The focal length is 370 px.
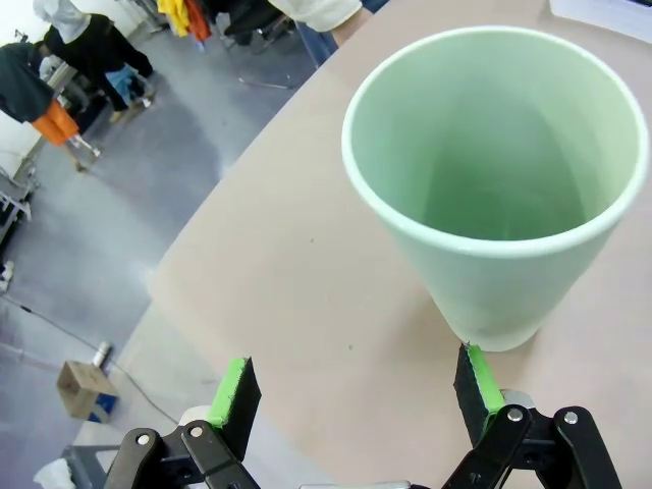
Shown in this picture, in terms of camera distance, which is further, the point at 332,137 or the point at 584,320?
the point at 332,137

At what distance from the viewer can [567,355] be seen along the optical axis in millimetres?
185

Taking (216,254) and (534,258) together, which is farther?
(216,254)

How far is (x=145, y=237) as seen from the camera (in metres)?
1.91

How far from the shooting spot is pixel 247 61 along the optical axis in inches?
93.58

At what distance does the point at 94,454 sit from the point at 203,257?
3.946 ft

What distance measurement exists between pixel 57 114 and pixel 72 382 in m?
2.41

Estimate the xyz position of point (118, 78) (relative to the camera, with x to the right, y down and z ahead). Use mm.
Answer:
(-1932, -1652, 2631)

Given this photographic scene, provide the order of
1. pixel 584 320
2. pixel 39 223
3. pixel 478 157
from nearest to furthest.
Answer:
1. pixel 478 157
2. pixel 584 320
3. pixel 39 223

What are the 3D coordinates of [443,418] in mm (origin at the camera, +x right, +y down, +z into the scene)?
(66, 93, 200)

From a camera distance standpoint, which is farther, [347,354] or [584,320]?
[347,354]

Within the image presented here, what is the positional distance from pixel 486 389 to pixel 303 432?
15.9cm

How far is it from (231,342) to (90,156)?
3.64 metres

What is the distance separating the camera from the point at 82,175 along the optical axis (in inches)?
109.79

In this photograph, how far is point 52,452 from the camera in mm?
1540

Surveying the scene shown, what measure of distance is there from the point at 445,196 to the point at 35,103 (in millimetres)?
3436

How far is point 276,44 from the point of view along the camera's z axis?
2331mm

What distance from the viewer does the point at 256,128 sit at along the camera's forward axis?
1.93m

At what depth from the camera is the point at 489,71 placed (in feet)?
0.38

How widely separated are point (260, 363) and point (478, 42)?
0.24 metres

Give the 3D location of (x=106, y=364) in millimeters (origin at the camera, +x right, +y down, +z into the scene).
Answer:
(-1182, 528, 1617)

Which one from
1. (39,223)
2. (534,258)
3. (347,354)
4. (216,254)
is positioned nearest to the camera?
(534,258)

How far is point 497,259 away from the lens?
0.232 feet
